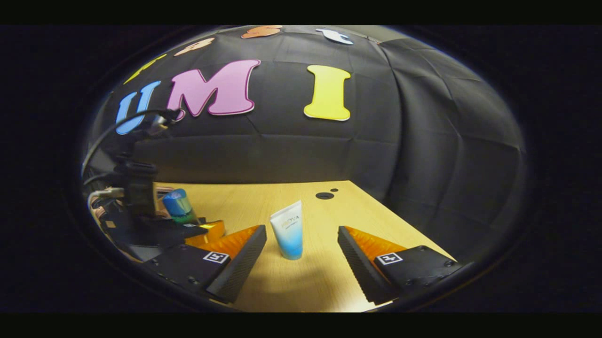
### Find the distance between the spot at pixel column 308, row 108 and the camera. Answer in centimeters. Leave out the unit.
48.7

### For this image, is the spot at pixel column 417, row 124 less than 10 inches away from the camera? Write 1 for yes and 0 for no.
0

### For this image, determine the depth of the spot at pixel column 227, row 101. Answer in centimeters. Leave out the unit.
40.9

